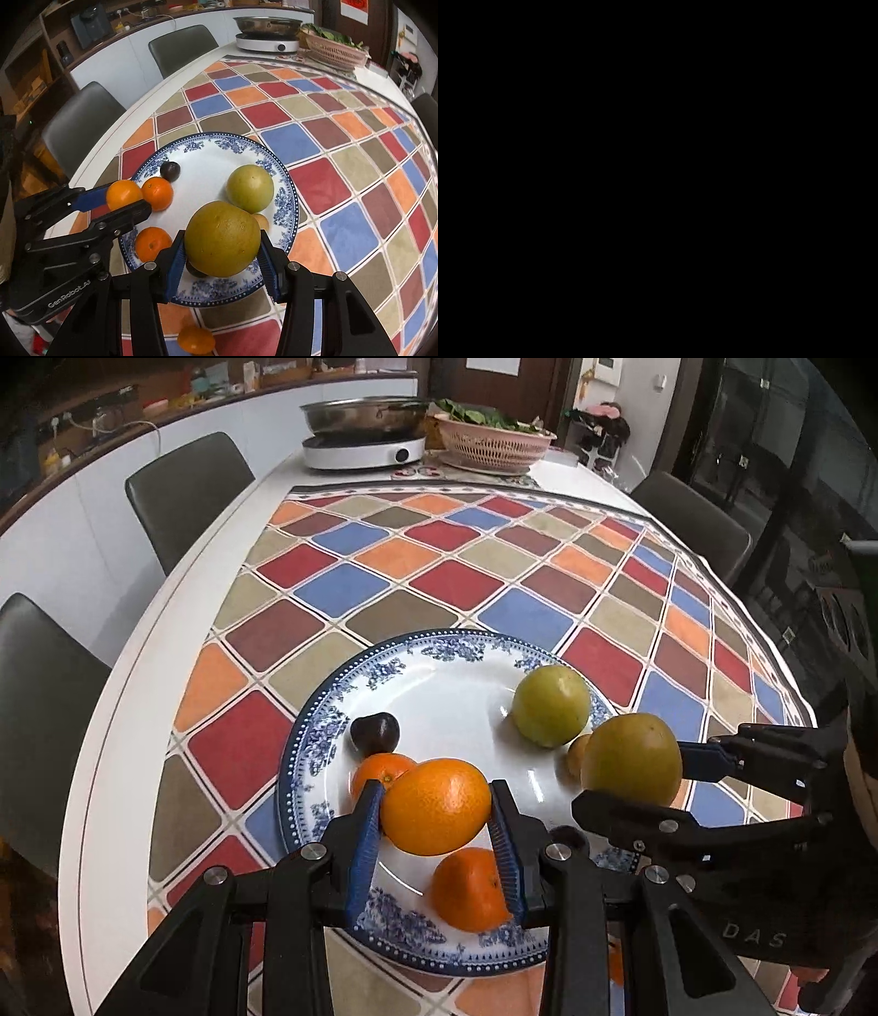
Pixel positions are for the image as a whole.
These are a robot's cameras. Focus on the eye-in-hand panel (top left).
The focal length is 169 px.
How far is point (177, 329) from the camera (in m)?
0.13
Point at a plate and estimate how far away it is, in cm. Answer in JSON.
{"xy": [208, 149], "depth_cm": 23.0}
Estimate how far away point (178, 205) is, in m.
0.20
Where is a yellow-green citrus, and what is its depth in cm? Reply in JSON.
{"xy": [222, 238], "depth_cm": 8.9}
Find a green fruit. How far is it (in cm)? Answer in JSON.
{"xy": [250, 188], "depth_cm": 15.4}
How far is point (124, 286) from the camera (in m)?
0.06
